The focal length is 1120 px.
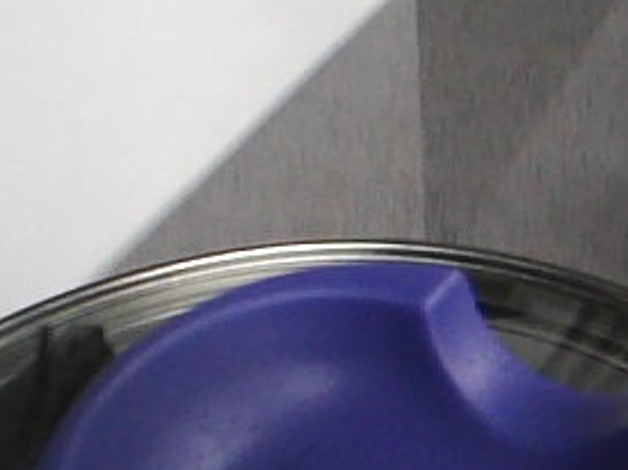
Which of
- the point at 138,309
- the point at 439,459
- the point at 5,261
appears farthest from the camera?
the point at 5,261

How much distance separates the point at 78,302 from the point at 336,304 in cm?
10.6

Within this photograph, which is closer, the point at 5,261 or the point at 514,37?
the point at 5,261

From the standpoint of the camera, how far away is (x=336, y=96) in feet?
2.076

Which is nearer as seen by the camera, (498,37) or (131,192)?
(131,192)

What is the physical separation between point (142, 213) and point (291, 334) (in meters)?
0.449

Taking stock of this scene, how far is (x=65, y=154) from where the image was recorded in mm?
483

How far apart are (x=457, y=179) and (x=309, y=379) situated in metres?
0.467

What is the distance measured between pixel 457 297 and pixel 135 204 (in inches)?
17.54

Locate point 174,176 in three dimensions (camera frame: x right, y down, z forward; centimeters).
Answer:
(-6.9, -2.9, 56.3)

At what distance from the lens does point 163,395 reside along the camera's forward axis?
0.099 metres

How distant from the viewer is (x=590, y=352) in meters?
0.203

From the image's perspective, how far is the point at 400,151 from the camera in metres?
0.585

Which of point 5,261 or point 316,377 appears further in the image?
point 5,261

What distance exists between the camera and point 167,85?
53.8 cm

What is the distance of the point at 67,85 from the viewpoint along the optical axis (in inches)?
18.57

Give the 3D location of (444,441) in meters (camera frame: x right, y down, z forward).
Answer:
(0.011, 0.017, 0.098)

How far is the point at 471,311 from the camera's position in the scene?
0.344 feet

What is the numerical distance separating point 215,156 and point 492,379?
0.498m

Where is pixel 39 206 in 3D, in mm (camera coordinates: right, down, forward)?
(-112, -13, 476)

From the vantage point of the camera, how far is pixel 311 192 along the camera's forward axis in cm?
55.8

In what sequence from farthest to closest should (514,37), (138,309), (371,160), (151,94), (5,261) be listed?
1. (514,37)
2. (371,160)
3. (151,94)
4. (5,261)
5. (138,309)

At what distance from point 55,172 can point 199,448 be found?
396 millimetres
